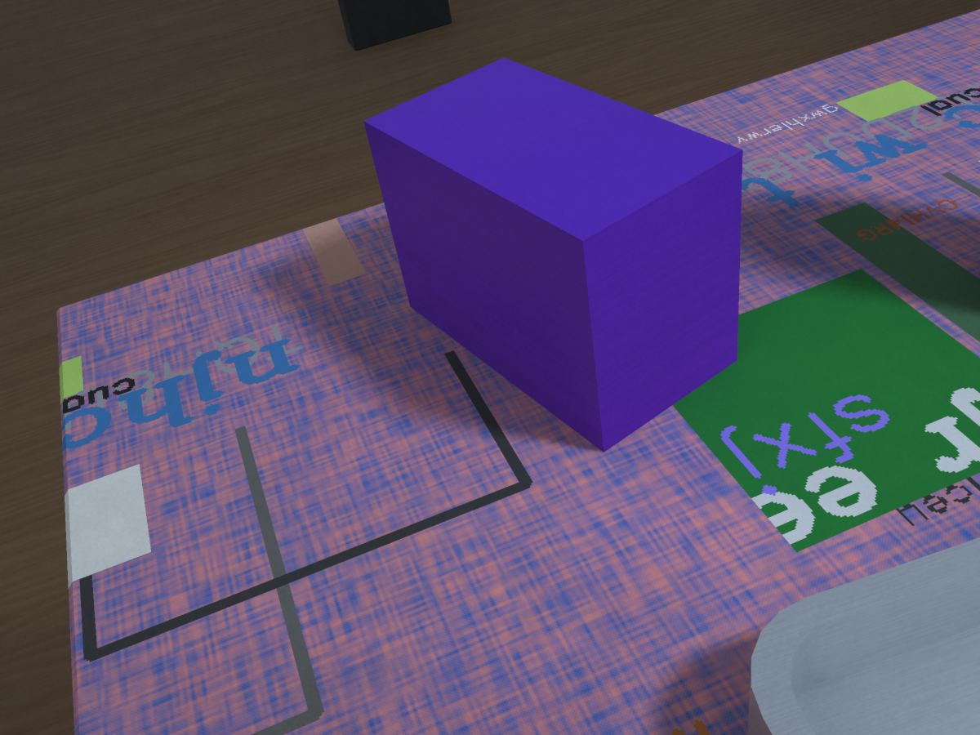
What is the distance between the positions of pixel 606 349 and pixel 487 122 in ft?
0.264

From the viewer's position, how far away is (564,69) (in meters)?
2.363

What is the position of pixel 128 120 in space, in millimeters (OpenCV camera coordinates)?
(-953, -651, 2525)

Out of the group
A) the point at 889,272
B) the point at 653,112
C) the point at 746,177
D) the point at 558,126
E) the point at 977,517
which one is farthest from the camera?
the point at 653,112

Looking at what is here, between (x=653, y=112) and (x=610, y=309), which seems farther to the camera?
(x=653, y=112)

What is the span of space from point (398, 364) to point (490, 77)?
9.8 centimetres

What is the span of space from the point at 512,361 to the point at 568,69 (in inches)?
86.76

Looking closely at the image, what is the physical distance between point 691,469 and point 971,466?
7.2 cm

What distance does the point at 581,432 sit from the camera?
0.919 ft

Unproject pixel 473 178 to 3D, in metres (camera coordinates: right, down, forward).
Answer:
(-0.005, -0.051, 0.259)

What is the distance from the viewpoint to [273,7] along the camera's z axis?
119.81 inches

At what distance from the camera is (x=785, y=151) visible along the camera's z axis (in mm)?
386

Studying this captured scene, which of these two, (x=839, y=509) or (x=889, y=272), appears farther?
(x=889, y=272)

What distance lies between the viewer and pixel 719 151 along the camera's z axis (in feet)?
0.822

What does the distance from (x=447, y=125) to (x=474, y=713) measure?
0.166 metres

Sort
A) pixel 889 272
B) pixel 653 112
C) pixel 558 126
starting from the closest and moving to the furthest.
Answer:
pixel 558 126, pixel 889 272, pixel 653 112

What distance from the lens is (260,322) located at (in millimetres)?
349

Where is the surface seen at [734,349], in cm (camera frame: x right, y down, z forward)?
(7.5, -0.5, 29.2)

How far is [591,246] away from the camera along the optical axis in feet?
0.757

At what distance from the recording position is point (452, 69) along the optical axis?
2.464m

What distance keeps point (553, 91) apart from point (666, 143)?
50 millimetres

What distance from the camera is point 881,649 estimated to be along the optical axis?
0.207 meters
